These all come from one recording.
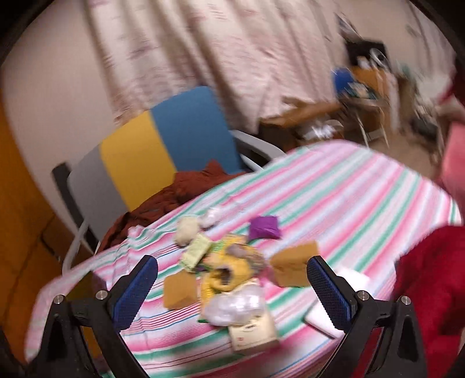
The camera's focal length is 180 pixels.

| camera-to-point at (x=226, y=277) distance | 22.1 centimetres |
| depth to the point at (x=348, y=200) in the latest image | 32.9 centimetres |
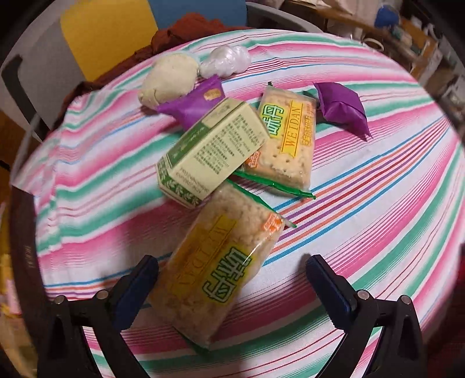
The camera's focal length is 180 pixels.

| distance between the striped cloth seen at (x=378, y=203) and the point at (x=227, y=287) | 13.6 centimetres |
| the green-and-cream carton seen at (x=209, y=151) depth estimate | 9.7 centimetres |
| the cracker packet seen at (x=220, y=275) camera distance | 9.3 centimetres |
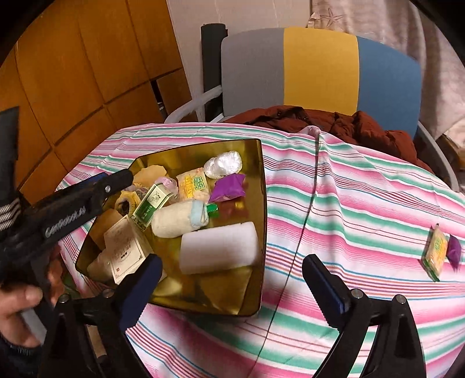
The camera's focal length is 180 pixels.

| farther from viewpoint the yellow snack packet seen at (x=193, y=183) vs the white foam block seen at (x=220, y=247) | the yellow snack packet |
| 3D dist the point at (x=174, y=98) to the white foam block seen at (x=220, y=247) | 137.3 centimetres |
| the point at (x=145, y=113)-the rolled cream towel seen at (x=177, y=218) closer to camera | the rolled cream towel seen at (x=177, y=218) |
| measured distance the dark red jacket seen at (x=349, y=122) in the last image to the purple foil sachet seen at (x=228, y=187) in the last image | 64.6 centimetres |
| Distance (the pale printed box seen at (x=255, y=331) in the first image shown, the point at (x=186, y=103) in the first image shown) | 104.5 centimetres |
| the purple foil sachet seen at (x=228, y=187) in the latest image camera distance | 26.5 centimetres |
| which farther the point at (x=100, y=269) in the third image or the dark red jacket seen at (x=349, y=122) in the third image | the dark red jacket seen at (x=349, y=122) in the third image |
